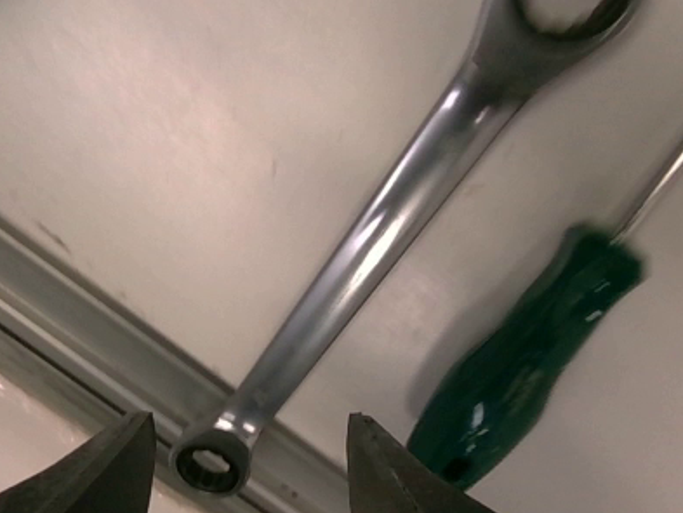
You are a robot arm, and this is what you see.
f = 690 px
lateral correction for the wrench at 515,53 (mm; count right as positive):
+68
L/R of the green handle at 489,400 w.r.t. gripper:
right
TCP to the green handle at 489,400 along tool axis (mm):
40
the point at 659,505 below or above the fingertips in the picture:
below
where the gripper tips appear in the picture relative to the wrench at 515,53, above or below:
below
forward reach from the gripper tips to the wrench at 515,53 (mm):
90
